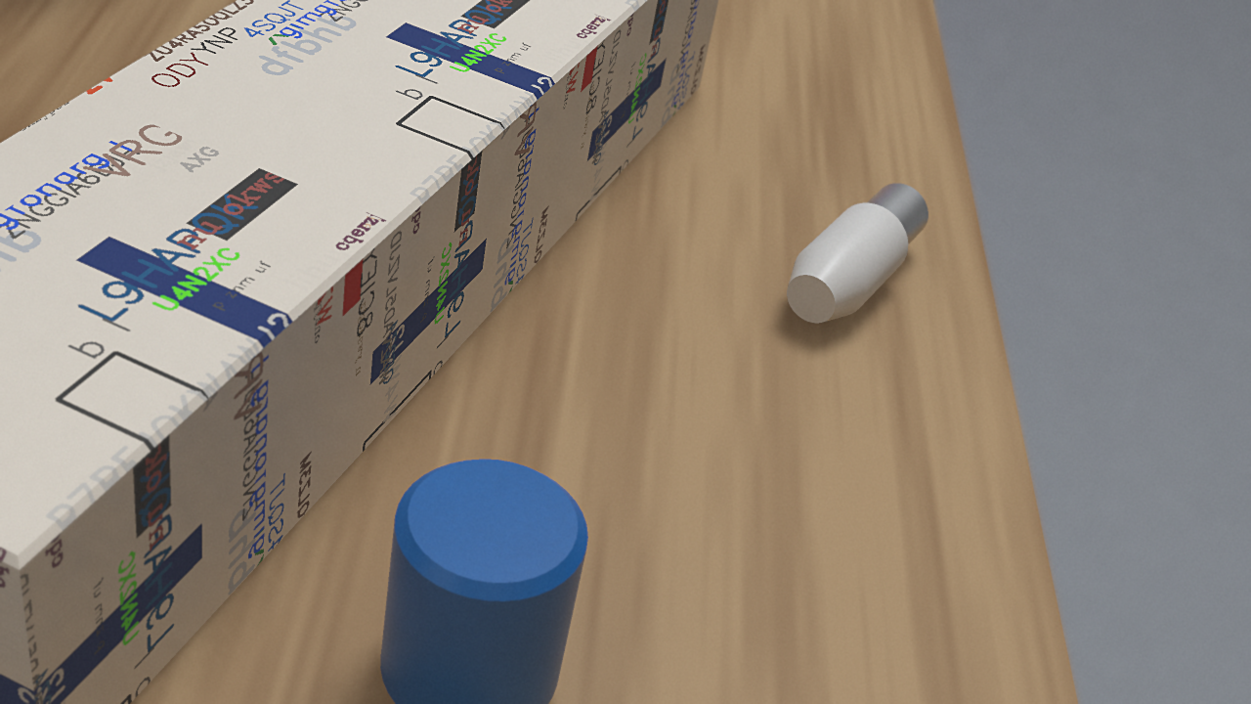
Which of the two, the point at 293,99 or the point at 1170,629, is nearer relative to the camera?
the point at 293,99

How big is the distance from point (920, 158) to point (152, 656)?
0.19 metres

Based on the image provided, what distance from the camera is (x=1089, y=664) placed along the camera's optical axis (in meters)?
1.51

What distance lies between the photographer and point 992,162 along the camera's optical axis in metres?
2.23

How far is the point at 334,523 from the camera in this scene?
0.21 m

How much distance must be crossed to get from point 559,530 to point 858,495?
6.8 cm

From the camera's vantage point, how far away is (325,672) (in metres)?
0.19

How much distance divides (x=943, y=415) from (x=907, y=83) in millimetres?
109

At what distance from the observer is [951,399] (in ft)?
0.82

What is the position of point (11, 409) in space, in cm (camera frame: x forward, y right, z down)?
(16.1, -6.4, 0.6)

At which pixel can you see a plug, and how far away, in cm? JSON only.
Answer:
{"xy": [856, 254], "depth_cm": 25.5}

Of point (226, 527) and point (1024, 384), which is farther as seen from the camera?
point (1024, 384)

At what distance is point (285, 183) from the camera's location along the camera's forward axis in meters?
0.20

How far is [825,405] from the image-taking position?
0.24 m

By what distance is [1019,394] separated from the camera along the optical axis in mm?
1822

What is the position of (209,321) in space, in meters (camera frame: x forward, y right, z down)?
(0.177, -0.048, -0.004)

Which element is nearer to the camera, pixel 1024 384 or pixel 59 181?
pixel 59 181

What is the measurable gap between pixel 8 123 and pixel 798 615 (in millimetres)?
160
